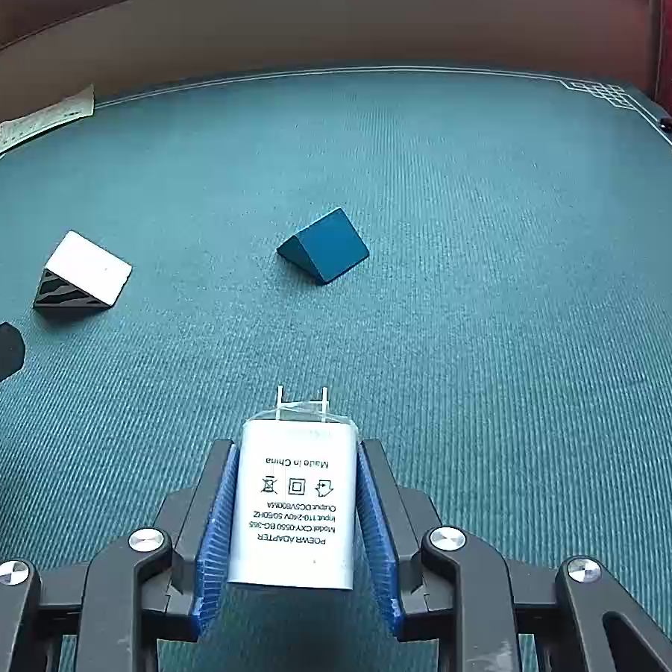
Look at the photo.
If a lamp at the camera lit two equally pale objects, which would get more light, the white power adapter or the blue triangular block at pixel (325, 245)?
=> the white power adapter
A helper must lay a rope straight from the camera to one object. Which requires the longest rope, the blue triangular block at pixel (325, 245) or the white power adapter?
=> the blue triangular block
